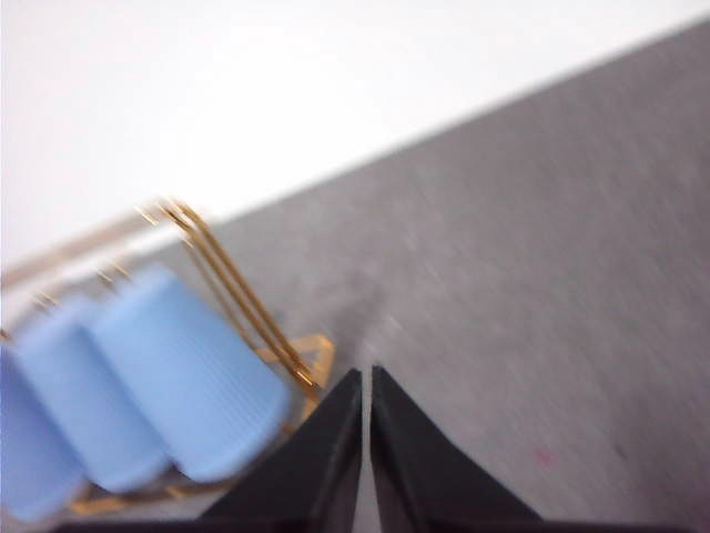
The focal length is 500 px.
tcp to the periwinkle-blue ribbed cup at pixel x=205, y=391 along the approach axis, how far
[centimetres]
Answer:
Roughly 14.1 centimeters
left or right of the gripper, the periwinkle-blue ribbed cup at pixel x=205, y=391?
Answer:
Left
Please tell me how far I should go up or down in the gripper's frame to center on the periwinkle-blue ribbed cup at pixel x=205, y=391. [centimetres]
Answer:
Down: 10.1 centimeters
